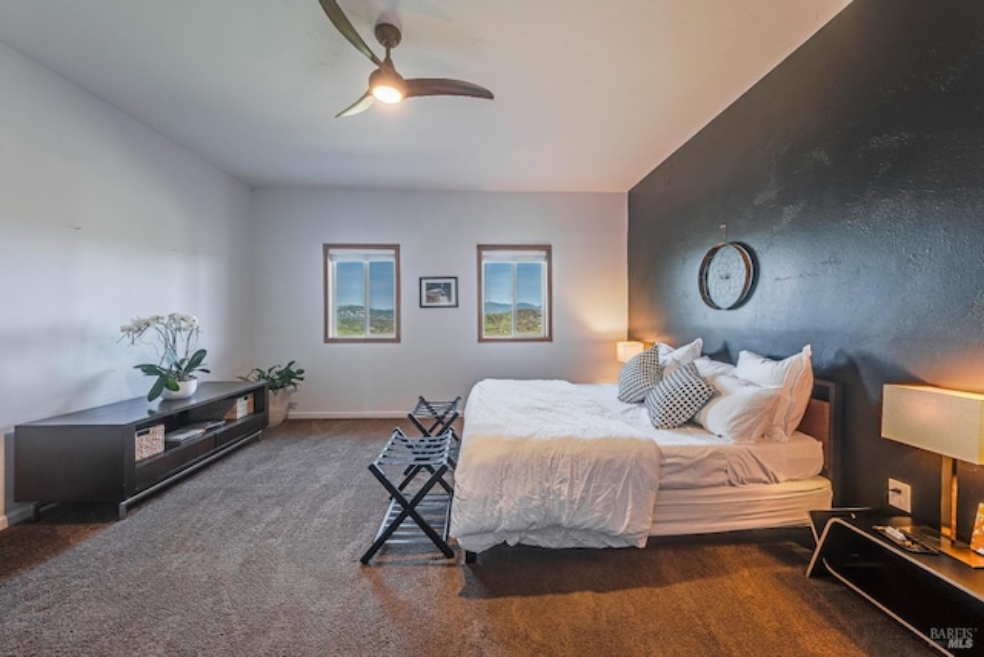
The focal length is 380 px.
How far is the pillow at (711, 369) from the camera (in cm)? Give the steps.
Opposite edges: (693, 360), (732, 372)
Actual size ≈ 28.6 cm
Size in the image = √((732 - 693)² + (372 - 360)²) = 41 px
Distance = focal length × actual size / size in the image = 380 × 28.6 / 41 = 265.1 cm
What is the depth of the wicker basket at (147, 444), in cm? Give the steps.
Opposite edges: (163, 424), (135, 460)
Actual size ≈ 30.5 cm
Size in the image = √((163 - 135)² + (460 - 424)²) = 46 px
Distance = focal length × actual size / size in the image = 380 × 30.5 / 46 = 252.0 cm
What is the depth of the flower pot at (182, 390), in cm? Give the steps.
Opposite edges: (161, 394), (197, 387)
Actual size ≈ 29.1 cm
Size in the image = √((197 - 161)² + (394 - 387)²) = 37 px
Distance = focal length × actual size / size in the image = 380 × 29.1 / 37 = 298.9 cm
